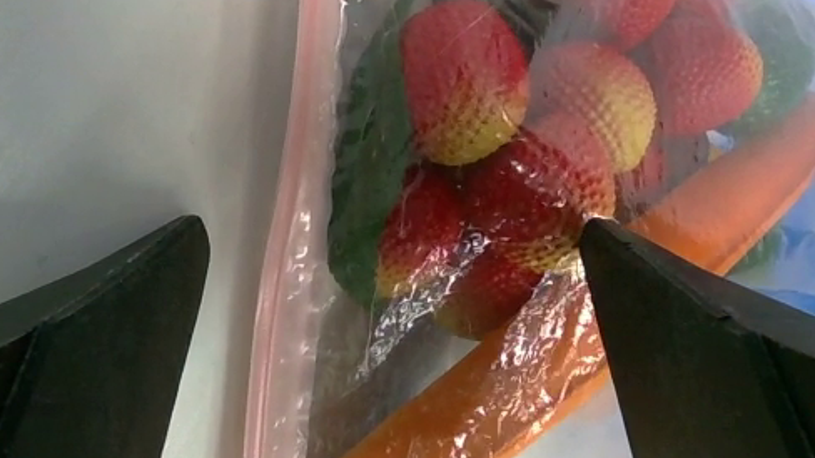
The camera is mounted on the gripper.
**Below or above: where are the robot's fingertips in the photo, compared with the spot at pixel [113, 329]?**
above

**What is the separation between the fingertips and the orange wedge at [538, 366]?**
0.053 meters

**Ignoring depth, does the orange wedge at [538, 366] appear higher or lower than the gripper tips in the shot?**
lower

